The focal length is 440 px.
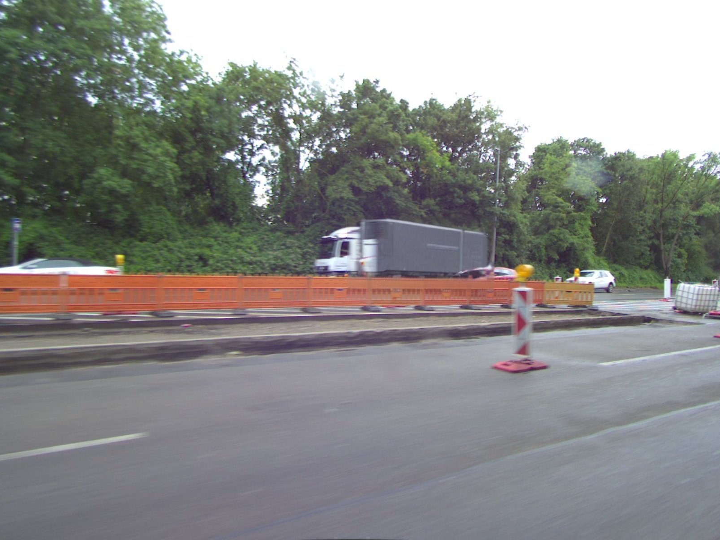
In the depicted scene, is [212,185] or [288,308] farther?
[212,185]

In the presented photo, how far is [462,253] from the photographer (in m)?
27.2

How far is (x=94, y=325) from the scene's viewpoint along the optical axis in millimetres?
10225

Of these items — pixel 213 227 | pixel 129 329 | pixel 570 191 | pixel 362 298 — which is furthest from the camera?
pixel 570 191

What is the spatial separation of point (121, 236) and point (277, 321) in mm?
16547

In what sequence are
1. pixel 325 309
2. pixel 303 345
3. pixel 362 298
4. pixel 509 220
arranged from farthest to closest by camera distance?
pixel 509 220
pixel 362 298
pixel 325 309
pixel 303 345

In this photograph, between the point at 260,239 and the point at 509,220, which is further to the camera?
the point at 509,220

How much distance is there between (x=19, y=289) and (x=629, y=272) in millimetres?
50875

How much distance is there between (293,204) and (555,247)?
2534 centimetres

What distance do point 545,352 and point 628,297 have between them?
2008cm

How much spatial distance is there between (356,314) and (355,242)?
34.9 feet

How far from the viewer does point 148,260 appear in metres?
23.1

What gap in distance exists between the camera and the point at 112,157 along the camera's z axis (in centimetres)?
2216

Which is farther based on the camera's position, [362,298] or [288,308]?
[362,298]

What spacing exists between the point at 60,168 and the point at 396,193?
755 inches

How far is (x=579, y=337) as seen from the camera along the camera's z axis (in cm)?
1022

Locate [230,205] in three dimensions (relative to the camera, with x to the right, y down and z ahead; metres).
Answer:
(-8.57, -4.07, 29.09)

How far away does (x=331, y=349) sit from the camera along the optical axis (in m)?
9.23

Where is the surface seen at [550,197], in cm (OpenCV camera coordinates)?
(1724, -628, 4043)

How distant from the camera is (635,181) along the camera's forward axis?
1752 inches

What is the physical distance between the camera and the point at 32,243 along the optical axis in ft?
67.3

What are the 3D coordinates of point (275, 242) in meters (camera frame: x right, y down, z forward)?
(-5.26, -1.62, 27.32)

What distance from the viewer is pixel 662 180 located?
54764 mm
